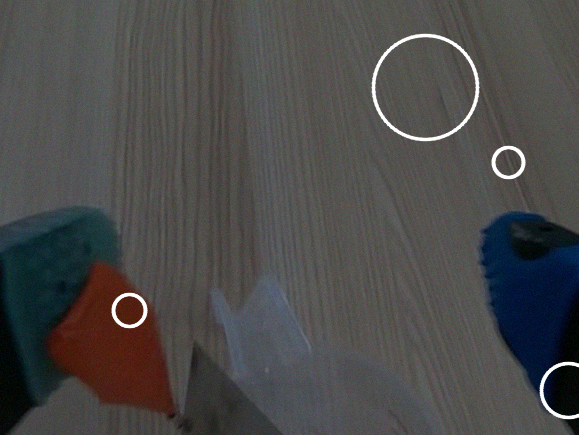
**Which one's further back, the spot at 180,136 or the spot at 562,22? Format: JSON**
{"estimate": "spot at 562,22"}

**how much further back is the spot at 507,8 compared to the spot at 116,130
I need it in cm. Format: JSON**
{"estimate_cm": 11.0}

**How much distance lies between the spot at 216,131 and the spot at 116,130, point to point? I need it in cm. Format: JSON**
{"estimate_cm": 5.8}

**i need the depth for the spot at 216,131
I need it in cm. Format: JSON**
{"estimate_cm": 38.6}

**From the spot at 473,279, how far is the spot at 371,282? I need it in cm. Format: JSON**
{"estimate_cm": 6.1}

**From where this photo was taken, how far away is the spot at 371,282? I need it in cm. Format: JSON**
{"estimate_cm": 34.1}

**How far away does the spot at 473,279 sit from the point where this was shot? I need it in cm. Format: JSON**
{"estimate_cm": 34.8}

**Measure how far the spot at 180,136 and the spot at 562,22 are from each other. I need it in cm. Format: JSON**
{"estimate_cm": 33.0}

